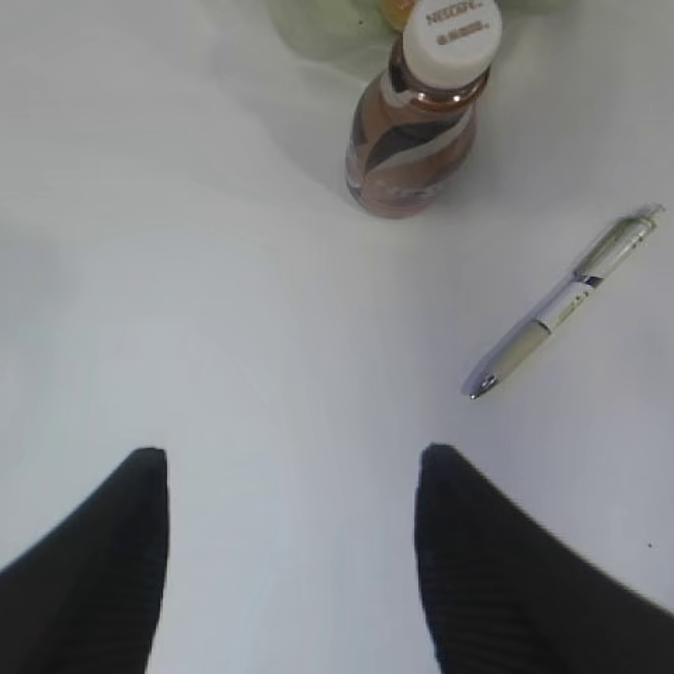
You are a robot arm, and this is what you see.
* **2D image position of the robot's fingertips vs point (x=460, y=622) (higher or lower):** higher
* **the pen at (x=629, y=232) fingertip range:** 329mm
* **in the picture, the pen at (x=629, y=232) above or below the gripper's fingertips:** above
